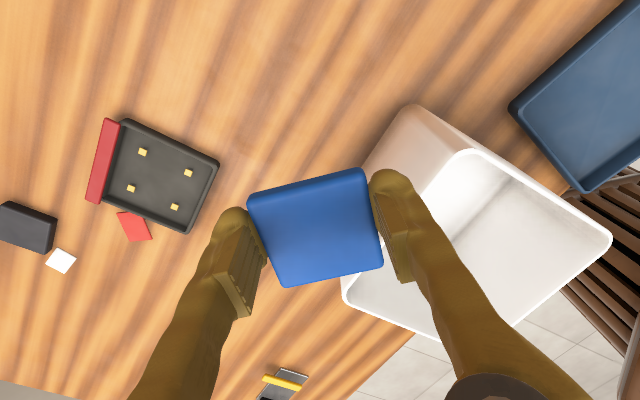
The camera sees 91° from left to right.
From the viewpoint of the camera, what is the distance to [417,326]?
0.945 ft

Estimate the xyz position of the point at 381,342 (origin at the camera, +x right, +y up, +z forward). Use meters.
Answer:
(0.099, -0.230, 0.505)

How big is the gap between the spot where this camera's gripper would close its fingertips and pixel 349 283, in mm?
135

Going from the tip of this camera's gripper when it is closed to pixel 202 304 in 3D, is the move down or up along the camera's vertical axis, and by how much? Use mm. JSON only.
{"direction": "down", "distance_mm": 23}

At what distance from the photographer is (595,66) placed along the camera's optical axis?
0.306m

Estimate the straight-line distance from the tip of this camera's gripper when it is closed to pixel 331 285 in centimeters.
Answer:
32.8

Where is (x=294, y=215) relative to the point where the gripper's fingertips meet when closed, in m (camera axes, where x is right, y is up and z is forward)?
(-0.008, 0.002, -0.008)

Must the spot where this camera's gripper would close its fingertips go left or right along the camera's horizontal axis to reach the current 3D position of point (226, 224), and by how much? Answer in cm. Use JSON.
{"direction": "left", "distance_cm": 3.5}

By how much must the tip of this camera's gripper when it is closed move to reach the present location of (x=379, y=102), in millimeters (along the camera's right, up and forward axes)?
(63, 109, 186)

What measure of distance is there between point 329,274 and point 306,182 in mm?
46

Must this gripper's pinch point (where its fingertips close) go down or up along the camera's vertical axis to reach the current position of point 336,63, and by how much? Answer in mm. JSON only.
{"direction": "up", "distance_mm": 141}

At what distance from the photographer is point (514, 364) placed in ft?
0.184

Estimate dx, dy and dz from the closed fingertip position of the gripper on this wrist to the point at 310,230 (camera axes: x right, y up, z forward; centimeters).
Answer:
(-0.2, -0.4, -0.4)

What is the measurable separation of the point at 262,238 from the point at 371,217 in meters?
0.047

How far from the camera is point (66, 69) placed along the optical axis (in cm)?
30.0

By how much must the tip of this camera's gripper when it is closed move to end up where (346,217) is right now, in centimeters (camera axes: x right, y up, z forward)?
(1.3, 0.1, -0.7)

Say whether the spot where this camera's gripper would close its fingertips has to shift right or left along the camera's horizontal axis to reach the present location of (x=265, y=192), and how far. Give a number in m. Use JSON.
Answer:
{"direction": "left", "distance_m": 0.020}

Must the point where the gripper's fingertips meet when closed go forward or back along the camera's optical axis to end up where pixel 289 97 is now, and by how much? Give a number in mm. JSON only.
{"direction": "forward", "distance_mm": 182}

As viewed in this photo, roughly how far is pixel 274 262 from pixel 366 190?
0.052 meters

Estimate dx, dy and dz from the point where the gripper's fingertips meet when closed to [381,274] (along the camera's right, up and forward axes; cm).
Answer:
(6.7, -7.0, 19.4)
